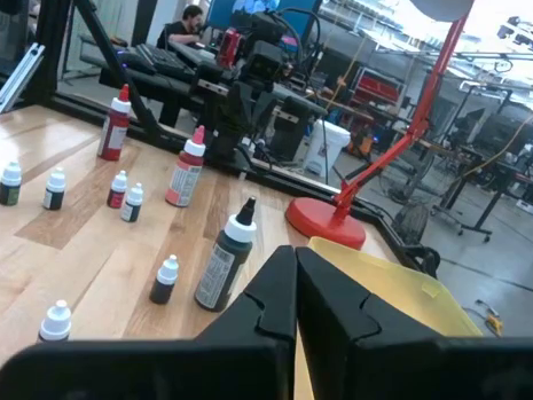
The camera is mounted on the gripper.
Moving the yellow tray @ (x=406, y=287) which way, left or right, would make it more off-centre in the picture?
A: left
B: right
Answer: B: right
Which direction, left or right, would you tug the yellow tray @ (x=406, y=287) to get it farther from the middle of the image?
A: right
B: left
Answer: A: right
